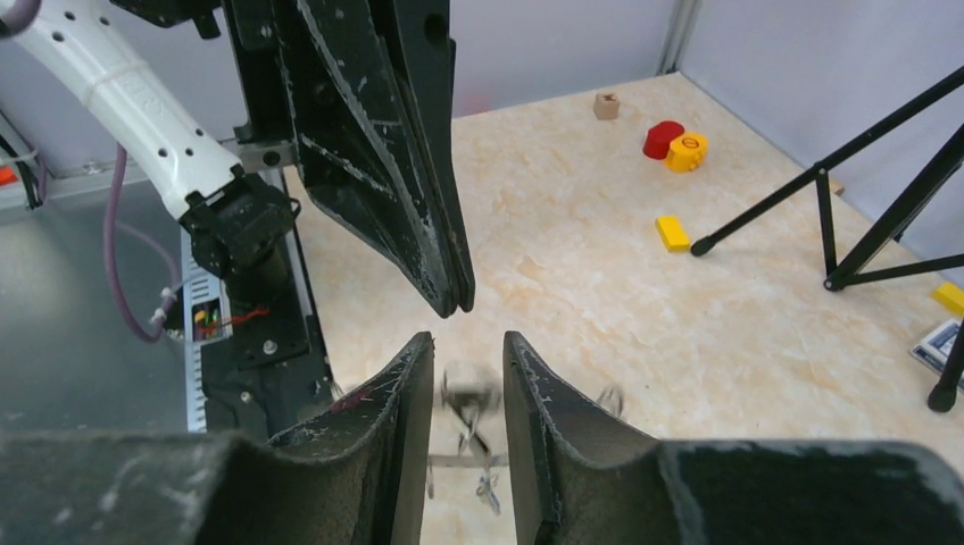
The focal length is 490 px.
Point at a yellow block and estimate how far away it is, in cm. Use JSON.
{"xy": [667, 224], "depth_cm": 61.5}
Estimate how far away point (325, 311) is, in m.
0.534
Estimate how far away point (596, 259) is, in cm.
59.1
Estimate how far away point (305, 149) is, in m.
0.166
